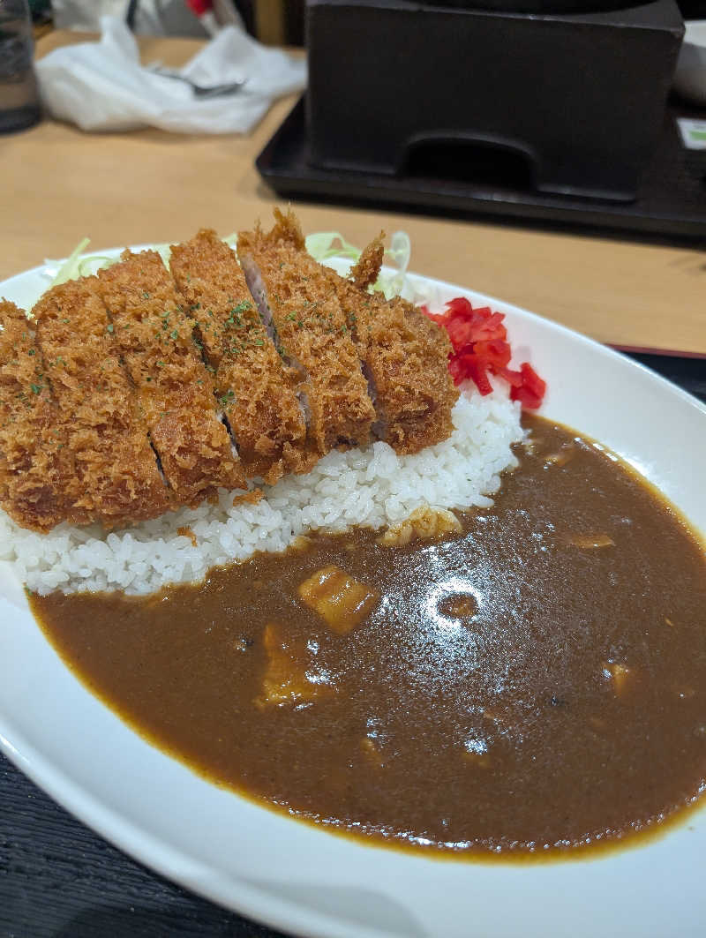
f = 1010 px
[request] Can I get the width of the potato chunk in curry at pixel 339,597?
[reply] Around 2.3 centimetres
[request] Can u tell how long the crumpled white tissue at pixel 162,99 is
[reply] Around 14.5 centimetres
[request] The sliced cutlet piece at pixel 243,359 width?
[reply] Around 2.1 centimetres
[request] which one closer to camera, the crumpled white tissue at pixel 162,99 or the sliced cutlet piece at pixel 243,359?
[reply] The sliced cutlet piece
